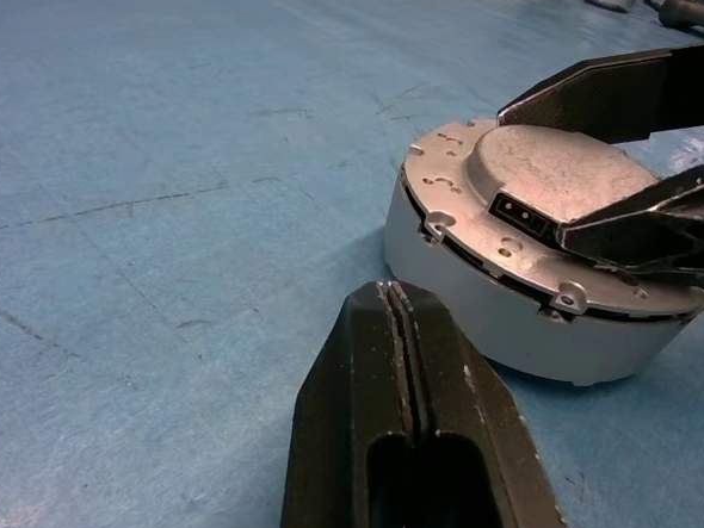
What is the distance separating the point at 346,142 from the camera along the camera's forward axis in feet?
0.72

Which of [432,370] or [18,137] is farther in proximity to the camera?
[18,137]

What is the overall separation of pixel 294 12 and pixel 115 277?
325 mm

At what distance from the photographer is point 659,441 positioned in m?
0.13

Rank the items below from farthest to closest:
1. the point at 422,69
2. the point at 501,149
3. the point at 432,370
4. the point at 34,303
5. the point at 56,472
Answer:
the point at 422,69 > the point at 501,149 > the point at 34,303 > the point at 56,472 > the point at 432,370

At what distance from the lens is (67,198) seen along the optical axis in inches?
5.90

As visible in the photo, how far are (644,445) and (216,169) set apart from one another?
0.542 feet

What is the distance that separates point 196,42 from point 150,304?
0.22 m

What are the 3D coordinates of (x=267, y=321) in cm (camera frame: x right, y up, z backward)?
(-2.3, -1.6, -13.0)

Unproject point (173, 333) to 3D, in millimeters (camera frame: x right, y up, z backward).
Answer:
(-46, -18, -120)

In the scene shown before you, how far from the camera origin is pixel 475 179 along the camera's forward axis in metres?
0.14

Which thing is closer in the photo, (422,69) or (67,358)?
(67,358)

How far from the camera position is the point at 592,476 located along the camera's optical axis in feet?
0.38

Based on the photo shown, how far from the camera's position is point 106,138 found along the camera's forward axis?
0.595ft

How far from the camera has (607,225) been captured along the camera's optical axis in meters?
0.11

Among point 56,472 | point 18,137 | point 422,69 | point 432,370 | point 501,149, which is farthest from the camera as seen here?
point 422,69

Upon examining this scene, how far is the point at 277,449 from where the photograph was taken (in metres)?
0.10

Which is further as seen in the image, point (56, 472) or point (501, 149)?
point (501, 149)

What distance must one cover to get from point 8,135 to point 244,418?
147 millimetres

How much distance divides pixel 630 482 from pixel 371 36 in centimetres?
34.9

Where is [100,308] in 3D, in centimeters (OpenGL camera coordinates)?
(-6.5, -1.2, -12.1)

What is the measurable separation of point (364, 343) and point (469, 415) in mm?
18

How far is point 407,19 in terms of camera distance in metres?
0.43
